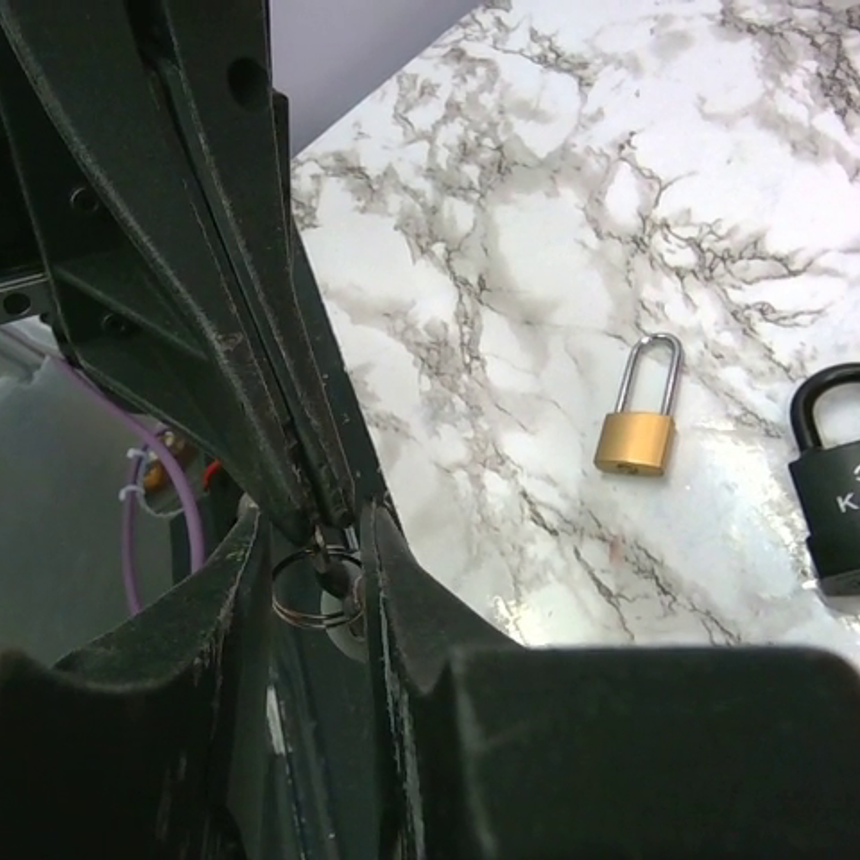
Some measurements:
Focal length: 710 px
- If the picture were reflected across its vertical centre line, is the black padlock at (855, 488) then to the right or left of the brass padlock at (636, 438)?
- Left.
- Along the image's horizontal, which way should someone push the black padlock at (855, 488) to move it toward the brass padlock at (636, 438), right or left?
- Left.
